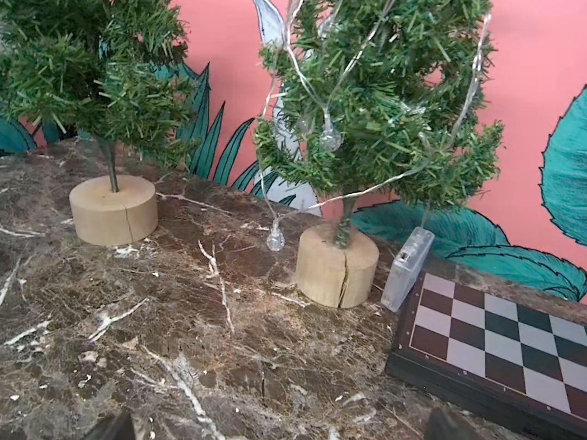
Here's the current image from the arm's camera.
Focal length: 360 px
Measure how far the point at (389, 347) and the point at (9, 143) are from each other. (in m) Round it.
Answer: I'd say 0.80 m.
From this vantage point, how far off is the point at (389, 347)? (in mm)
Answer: Close to 379 mm.
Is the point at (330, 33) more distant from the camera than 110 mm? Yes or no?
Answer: yes
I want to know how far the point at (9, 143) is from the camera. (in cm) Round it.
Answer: Around 71 cm.
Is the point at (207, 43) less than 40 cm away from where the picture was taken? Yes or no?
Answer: no
